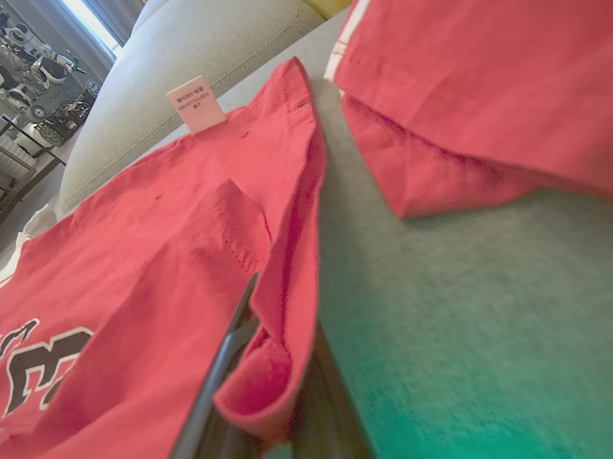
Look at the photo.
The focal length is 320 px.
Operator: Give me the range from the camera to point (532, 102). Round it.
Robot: 9 cm
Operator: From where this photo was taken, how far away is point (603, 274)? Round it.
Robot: 9 cm
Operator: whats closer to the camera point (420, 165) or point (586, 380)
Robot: Point (586, 380)
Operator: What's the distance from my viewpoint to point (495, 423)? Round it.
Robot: 8 cm
